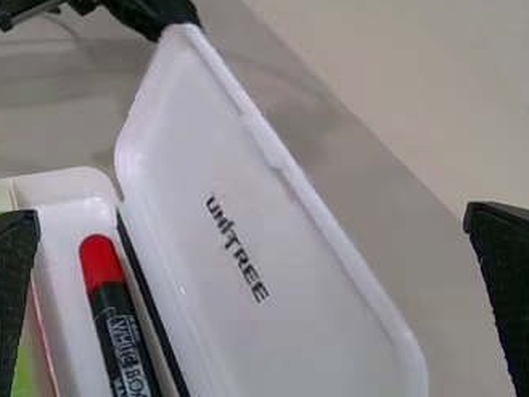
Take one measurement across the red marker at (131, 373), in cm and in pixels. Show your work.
Actual size ≈ 1.6 cm
Edges: (109, 381), (151, 368)
Size in the image = sqrt((151 - 109)^2 + (381 - 368)^2) = 44 px
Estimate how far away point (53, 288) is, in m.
0.29
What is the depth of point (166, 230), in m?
0.29
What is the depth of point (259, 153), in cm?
23.0
